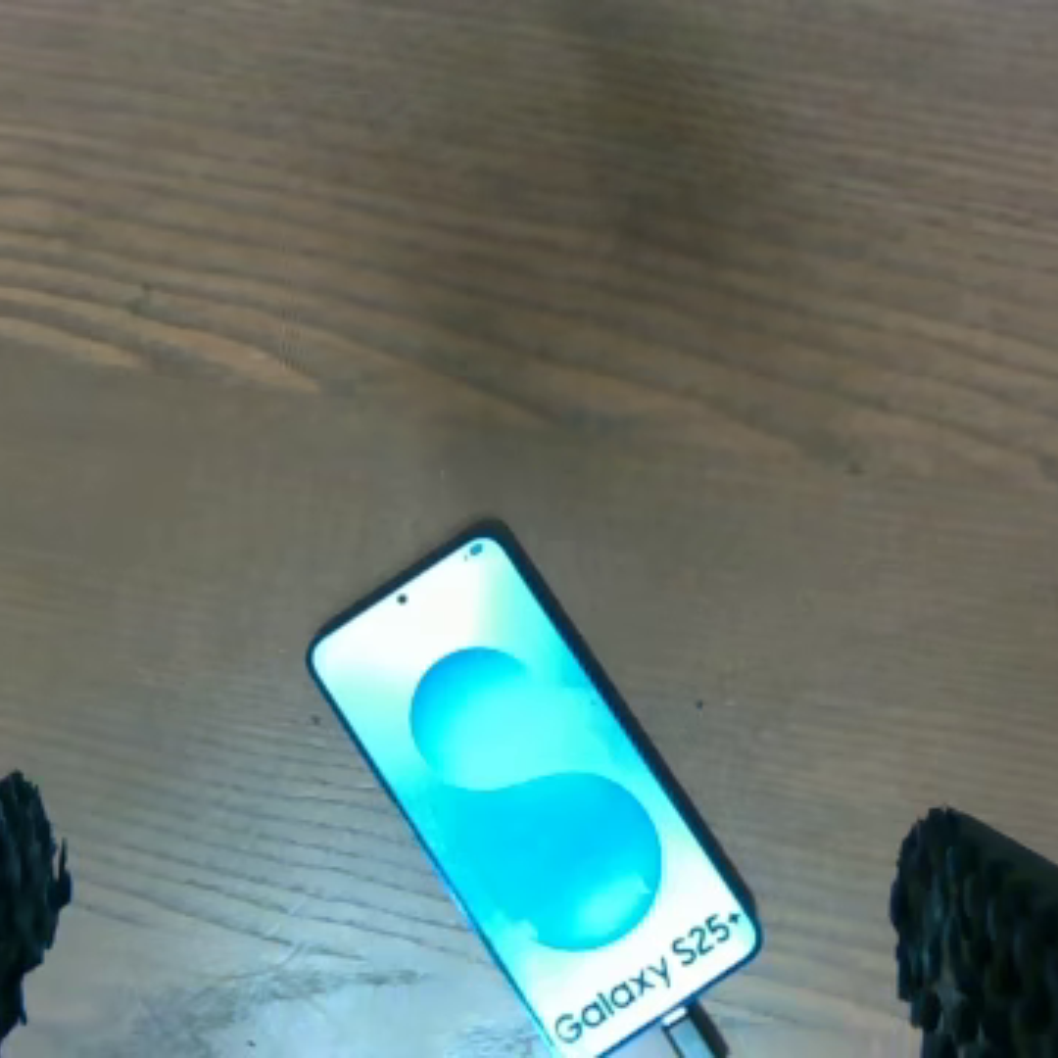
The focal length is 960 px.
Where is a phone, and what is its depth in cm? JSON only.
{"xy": [580, 865], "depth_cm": 29.6}
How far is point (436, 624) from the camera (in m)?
0.303
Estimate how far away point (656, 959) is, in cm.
29.3
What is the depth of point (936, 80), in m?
0.327
